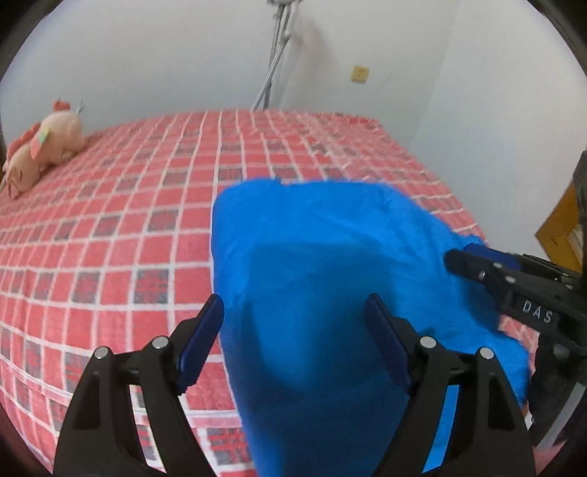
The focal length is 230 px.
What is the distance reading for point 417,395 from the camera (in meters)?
0.045

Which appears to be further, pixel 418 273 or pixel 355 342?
pixel 418 273

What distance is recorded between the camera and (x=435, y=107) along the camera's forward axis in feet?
3.272

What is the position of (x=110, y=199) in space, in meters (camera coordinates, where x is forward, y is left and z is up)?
(0.269, 0.295, 0.067)

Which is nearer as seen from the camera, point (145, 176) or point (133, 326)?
point (133, 326)

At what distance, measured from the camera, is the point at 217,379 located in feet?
0.508

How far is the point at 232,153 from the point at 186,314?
12.38 inches

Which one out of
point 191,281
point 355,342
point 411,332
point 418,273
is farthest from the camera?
point 191,281

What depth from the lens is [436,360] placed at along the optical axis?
57 mm

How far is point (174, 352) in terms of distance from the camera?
6.5 cm

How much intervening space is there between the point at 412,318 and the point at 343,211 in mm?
102

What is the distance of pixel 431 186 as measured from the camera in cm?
46.3

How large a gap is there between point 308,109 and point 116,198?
3.319 feet

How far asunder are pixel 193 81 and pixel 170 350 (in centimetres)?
108.5

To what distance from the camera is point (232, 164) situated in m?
0.372

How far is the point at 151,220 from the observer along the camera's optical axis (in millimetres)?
257

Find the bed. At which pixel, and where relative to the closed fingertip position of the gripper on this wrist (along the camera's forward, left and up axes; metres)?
(109, 238), offset (0.093, 0.244, 0.039)

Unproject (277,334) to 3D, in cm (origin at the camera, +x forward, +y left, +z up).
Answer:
(12.0, 1.0, -5.3)
